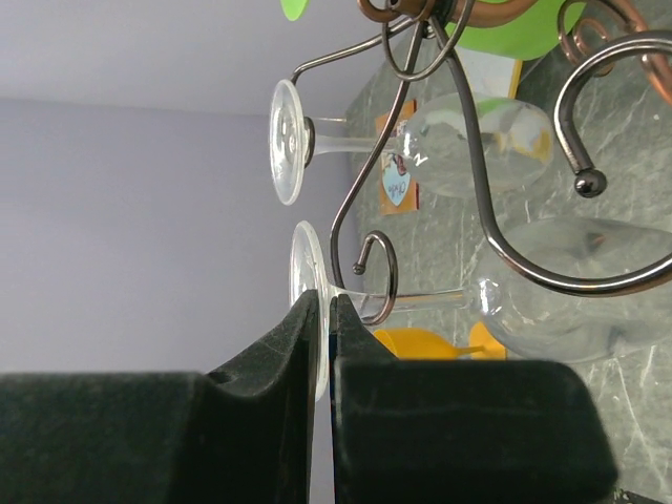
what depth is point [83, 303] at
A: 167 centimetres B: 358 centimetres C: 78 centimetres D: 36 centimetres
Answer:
C
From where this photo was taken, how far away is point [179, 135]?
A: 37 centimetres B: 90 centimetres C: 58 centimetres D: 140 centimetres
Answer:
B
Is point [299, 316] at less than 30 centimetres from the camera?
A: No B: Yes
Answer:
B
